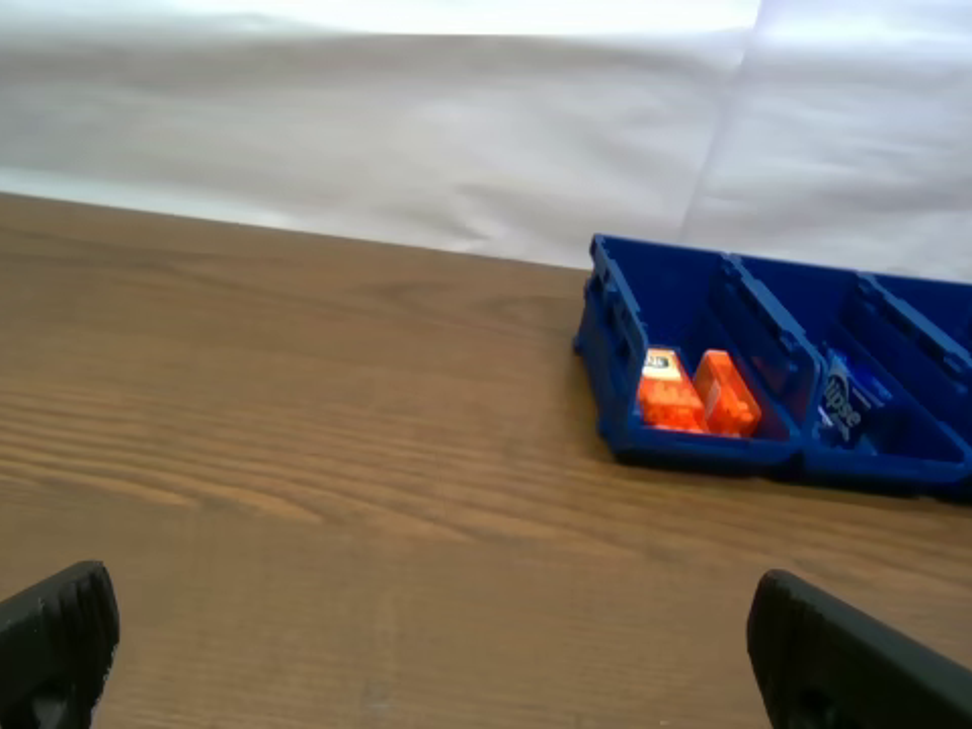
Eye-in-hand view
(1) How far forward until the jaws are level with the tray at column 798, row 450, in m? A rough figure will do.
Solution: 0.24 m.
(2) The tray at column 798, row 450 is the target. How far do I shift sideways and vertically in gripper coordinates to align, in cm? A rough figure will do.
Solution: Right by 19 cm, down by 12 cm.
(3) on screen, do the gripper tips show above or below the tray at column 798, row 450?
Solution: Below.
